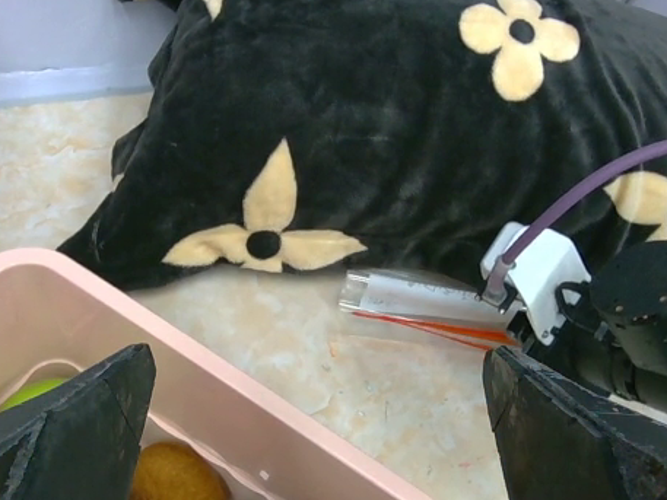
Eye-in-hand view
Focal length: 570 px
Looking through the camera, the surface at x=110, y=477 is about 5 in away.
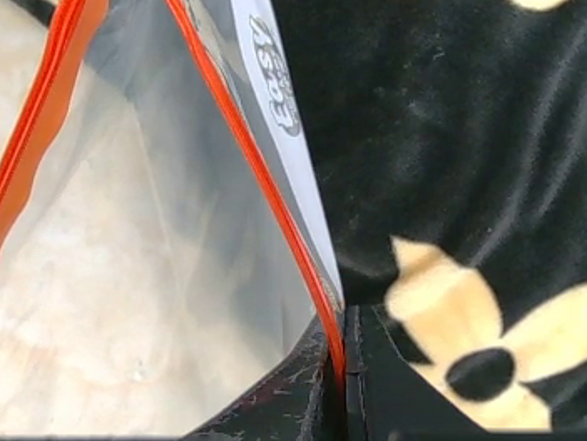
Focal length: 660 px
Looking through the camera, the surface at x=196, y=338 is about 15 in away.
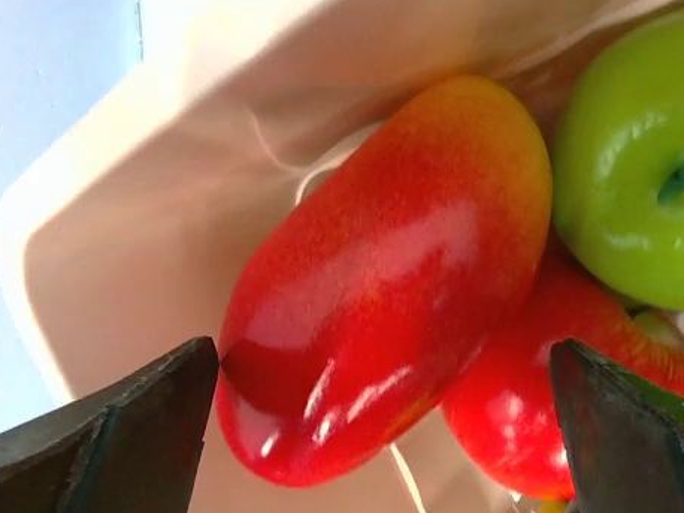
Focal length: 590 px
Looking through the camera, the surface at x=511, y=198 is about 5 in away.
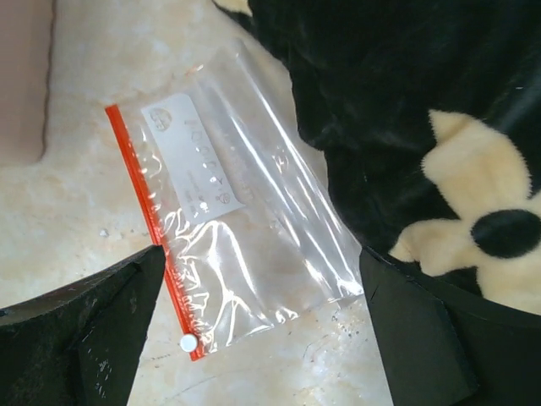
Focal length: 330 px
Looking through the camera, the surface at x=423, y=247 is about 8 in away.
